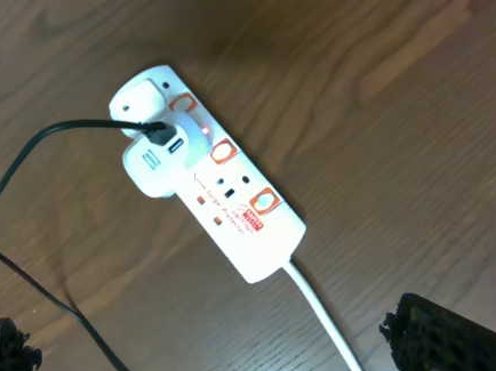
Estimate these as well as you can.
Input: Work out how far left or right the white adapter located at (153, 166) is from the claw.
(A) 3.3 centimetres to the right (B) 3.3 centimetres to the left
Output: (B)
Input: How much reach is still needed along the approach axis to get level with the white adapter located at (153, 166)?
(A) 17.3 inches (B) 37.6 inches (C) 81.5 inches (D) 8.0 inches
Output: (D)
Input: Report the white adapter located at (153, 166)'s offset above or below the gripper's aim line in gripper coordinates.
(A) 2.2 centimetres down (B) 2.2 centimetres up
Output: (A)
